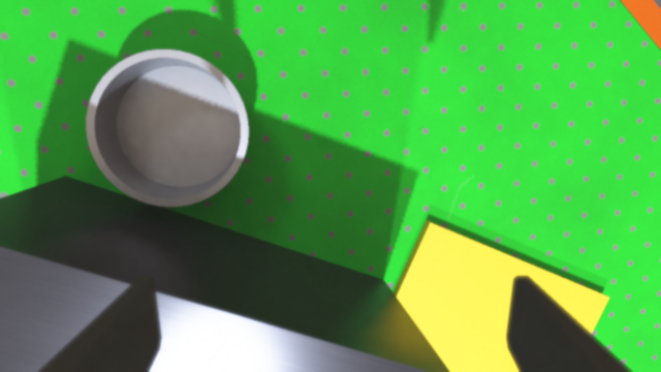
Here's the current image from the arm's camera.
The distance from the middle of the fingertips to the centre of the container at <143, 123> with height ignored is 59 millimeters.
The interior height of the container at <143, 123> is 24 millimeters.
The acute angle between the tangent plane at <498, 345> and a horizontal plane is 0 deg.
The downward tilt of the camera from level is 78 deg.
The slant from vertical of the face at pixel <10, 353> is 90 deg.
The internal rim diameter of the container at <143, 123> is 52 millimeters.
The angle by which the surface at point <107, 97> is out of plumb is 2 deg.
